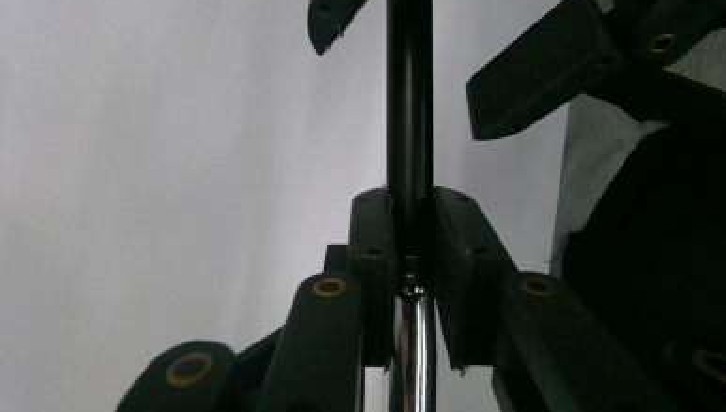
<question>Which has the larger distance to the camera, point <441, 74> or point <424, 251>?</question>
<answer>point <441, 74></answer>
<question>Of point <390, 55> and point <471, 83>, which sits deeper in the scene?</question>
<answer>point <471, 83></answer>
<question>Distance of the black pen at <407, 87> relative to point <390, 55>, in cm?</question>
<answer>0.8</answer>
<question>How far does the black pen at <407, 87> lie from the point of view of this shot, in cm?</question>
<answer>8.6</answer>
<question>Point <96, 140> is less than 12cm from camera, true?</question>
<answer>no</answer>
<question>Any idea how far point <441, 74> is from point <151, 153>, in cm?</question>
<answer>15.5</answer>
